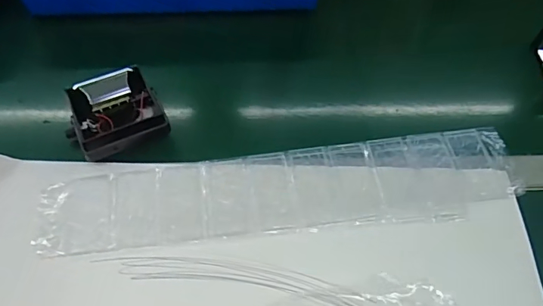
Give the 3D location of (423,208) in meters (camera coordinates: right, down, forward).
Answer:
(0.156, 0.057, 0.457)

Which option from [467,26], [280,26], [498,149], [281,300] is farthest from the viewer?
[280,26]

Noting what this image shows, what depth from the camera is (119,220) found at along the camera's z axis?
433 millimetres

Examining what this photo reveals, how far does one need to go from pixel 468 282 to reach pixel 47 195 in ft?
1.374

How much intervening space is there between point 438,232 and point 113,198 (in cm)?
32.7

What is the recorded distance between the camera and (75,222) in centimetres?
43.5

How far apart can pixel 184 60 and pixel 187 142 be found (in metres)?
0.173

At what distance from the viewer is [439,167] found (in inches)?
19.02

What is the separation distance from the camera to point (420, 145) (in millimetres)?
497

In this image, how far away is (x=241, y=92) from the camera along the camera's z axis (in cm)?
95.1

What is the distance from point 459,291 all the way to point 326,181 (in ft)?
0.535

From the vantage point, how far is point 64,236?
0.427 meters

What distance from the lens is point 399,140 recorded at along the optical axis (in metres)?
0.502

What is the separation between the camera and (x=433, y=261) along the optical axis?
0.429 meters

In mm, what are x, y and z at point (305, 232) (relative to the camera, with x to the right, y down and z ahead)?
(34, 78, 440)

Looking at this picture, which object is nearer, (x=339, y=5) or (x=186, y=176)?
(x=186, y=176)

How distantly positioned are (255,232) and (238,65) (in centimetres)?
54.3

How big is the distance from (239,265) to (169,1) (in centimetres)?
41.6

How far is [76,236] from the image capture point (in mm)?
426

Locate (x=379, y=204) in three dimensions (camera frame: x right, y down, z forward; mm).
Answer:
(111, 53, 458)

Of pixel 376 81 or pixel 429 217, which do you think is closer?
pixel 429 217

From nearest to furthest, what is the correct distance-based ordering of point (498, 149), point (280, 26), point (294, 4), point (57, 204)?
point (57, 204)
point (498, 149)
point (294, 4)
point (280, 26)
